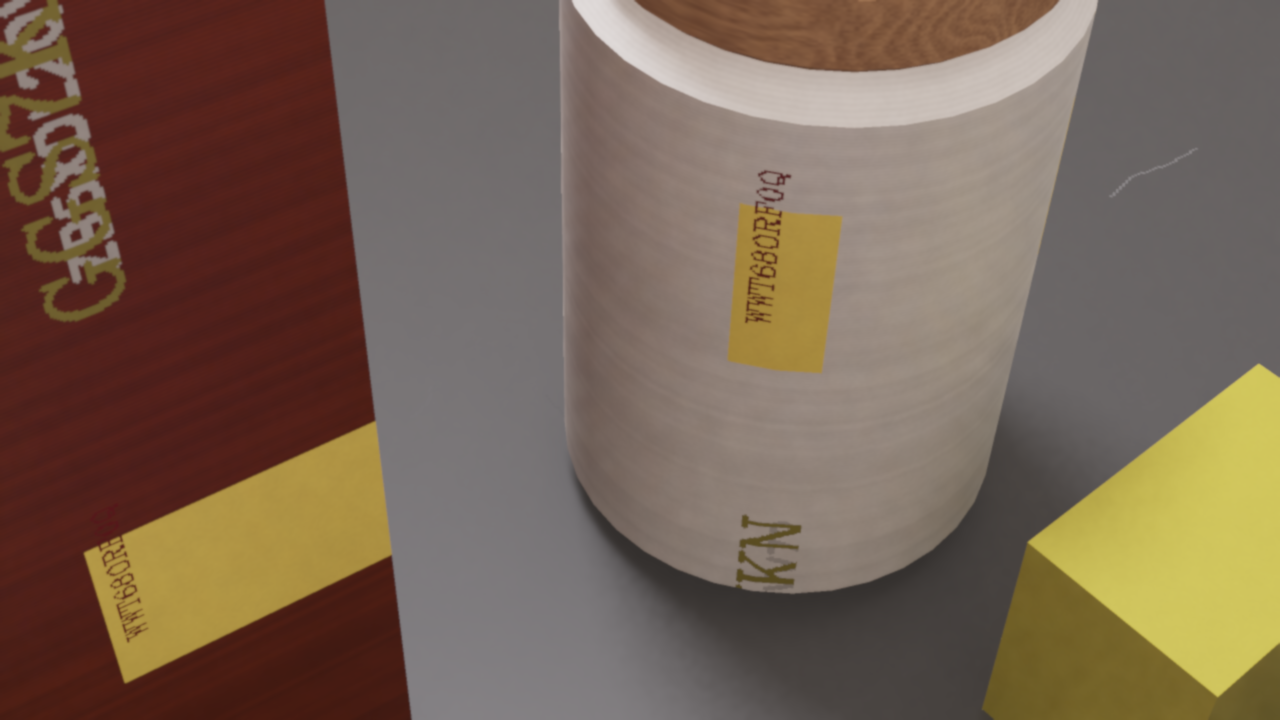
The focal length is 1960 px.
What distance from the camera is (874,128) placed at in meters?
0.25

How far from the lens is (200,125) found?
0.20m

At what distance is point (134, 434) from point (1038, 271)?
21.5 cm

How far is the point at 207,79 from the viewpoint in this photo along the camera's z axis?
0.20m

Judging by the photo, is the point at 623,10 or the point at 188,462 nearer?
the point at 188,462

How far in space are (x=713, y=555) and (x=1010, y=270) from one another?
71 mm

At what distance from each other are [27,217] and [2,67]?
19 mm

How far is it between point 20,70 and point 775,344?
0.419ft

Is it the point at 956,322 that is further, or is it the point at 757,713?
the point at 757,713

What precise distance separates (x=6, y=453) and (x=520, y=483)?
0.14 meters

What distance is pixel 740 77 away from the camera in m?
0.26

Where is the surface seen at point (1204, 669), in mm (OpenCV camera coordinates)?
(79, 43, 274)

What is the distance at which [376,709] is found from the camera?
0.979ft

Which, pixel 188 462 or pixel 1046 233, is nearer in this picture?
pixel 188 462

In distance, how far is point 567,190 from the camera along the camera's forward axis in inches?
11.89

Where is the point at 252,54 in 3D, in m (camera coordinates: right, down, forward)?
(-0.040, -0.032, 0.203)

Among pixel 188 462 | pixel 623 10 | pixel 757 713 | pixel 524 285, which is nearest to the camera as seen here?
pixel 188 462

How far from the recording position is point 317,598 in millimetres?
271

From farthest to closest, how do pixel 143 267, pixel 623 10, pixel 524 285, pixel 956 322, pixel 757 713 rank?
1. pixel 524 285
2. pixel 757 713
3. pixel 956 322
4. pixel 623 10
5. pixel 143 267

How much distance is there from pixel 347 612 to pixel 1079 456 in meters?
0.15

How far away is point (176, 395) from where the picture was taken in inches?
9.04

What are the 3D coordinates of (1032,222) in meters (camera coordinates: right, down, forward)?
(0.058, -0.020, 0.290)

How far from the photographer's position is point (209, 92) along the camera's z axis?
8.00 inches
